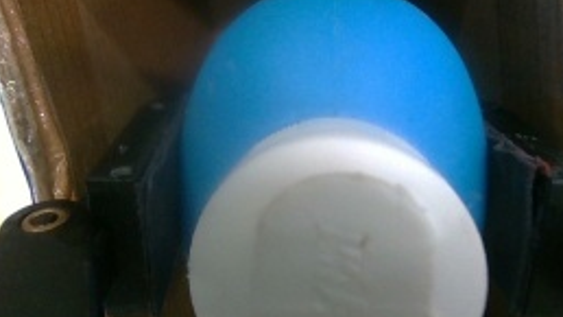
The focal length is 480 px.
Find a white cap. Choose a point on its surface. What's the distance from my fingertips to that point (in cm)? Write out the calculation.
Where the fingertips would meet: at (313, 128), depth ≈ 11.4 cm
White cap: at (339, 272), depth ≈ 5.7 cm
Forward = object depth − fingertip depth = 5.7 − 11.4 = -5.7 cm
Right of the fingertips ≈ -0.2 cm
Down from the fingertips ≈ 1.4 cm
Total distance = √(forward² + right² + down²) = √((-5.7)² + (-0.2)² + 1.4²) = 5.9 cm
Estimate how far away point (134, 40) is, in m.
0.14
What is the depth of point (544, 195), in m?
0.07
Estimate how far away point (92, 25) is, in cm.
11.3
